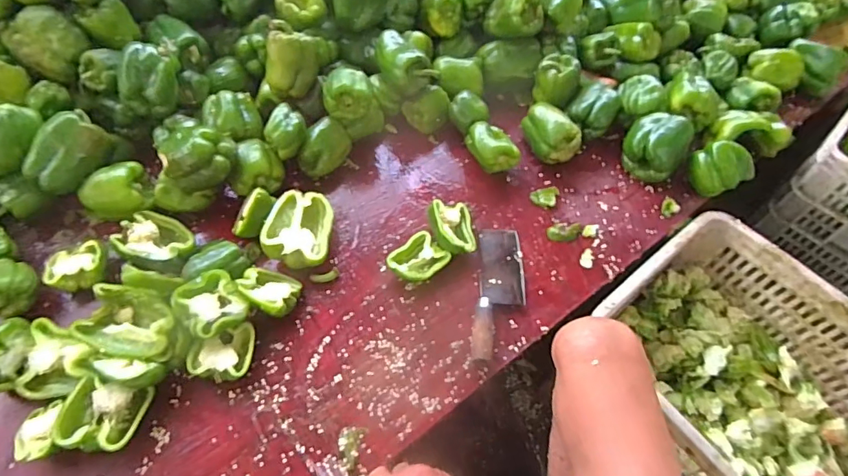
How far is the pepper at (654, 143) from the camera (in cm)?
81.4
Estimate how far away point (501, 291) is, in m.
0.673
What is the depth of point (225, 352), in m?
0.598
